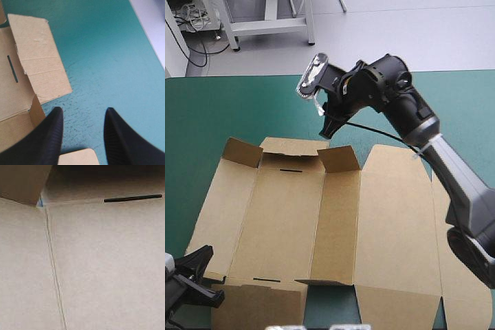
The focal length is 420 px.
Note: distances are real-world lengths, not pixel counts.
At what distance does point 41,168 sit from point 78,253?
0.297 ft

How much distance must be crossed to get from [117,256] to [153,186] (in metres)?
0.112

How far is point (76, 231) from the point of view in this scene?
1.307 feet

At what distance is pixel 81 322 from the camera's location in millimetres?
325

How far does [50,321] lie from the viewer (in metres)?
0.324

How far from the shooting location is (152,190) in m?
0.445

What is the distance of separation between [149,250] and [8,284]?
0.127 m

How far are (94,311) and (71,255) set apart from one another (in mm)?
64

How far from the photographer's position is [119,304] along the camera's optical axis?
336 millimetres

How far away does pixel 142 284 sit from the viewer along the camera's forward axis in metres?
0.351

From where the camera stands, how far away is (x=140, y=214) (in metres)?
0.418

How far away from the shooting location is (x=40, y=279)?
1.163ft

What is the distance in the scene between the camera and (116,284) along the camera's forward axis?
1.155ft

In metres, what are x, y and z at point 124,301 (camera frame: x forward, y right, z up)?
(0.338, 0.033, -0.043)

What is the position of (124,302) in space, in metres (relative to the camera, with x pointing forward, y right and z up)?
(0.338, 0.033, -0.044)

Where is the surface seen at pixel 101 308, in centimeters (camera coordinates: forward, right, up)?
(33.4, 1.5, -4.8)

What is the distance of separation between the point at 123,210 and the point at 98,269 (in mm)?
85

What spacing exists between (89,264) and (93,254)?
13 mm
